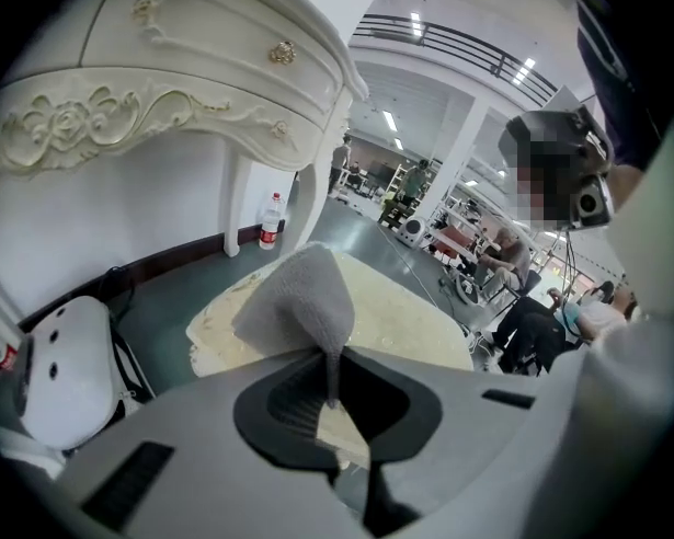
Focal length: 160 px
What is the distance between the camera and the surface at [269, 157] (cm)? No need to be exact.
21
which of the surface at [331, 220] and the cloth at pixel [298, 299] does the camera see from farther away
surface at [331, 220]
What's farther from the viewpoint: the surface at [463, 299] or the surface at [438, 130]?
surface at [438, 130]
